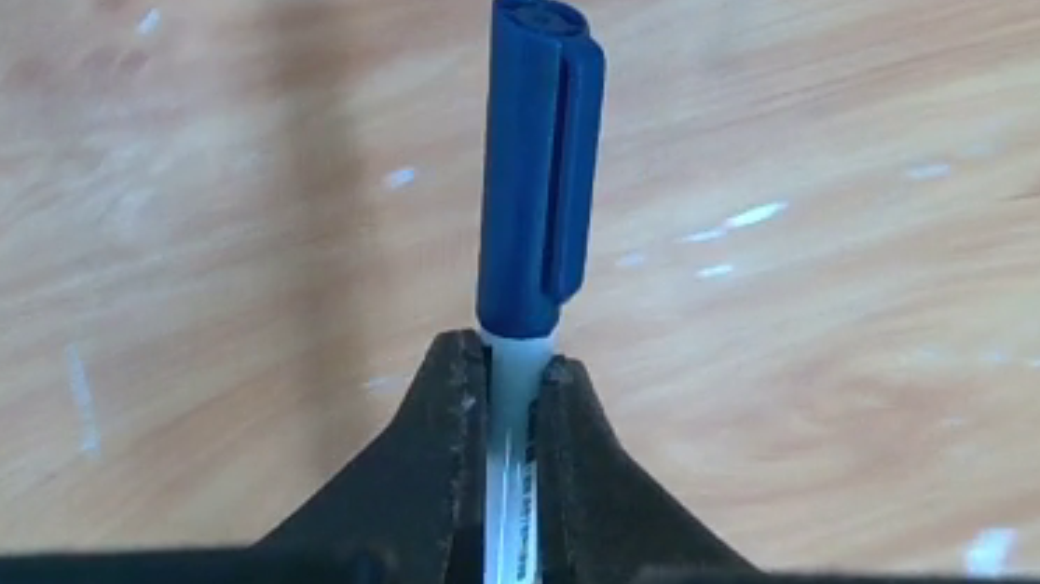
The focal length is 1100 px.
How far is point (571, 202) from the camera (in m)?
0.130
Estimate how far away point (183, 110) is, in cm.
19.2
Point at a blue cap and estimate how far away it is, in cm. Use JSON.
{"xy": [543, 115], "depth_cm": 12.5}
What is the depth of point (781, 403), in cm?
22.7
